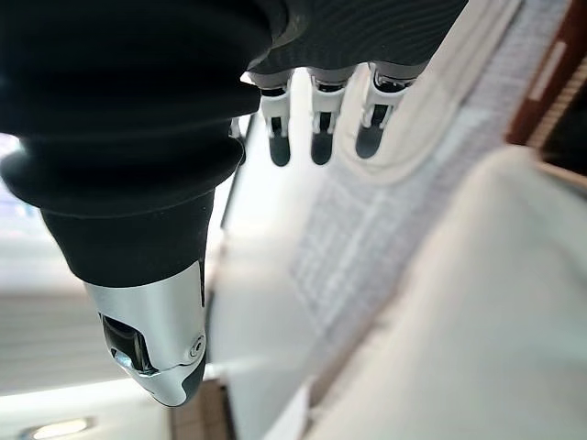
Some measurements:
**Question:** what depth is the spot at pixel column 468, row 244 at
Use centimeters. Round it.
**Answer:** 33

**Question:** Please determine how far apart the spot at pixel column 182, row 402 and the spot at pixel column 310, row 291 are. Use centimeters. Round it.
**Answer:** 100

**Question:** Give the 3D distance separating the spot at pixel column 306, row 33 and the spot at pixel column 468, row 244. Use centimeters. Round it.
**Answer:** 33

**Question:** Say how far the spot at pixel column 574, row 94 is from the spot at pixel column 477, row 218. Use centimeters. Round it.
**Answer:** 17

